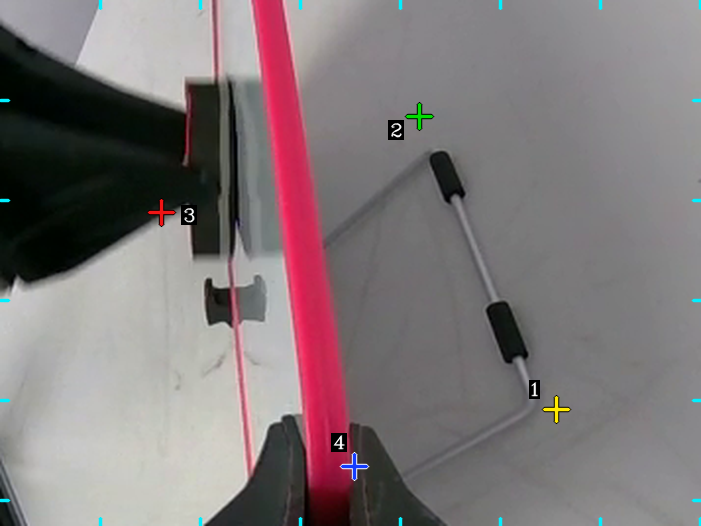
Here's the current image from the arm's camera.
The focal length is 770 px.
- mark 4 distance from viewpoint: 11cm
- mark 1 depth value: 29cm
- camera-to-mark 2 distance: 41cm
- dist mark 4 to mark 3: 21cm
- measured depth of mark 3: 31cm
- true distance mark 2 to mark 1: 18cm
